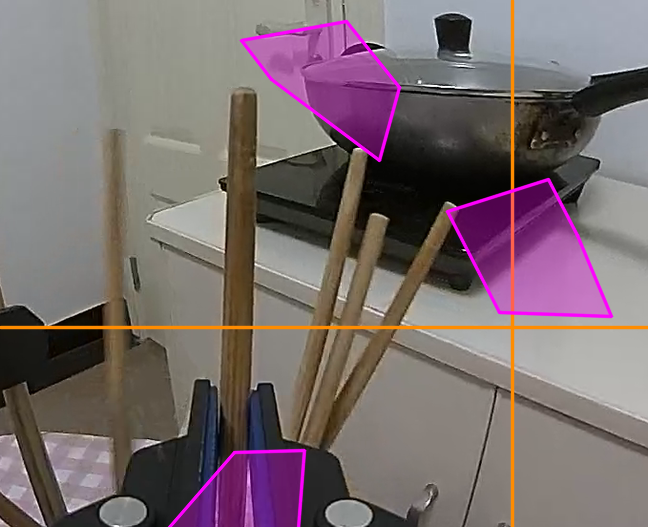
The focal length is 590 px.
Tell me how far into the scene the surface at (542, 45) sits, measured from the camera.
730 millimeters.

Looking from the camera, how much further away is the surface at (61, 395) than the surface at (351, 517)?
1428 millimeters.

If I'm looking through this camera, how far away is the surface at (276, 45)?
1052 millimeters.

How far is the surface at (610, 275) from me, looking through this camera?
465 millimeters.

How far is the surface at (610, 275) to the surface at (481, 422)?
187 millimeters.

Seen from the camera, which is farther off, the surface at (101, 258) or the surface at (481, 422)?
The surface at (101, 258).

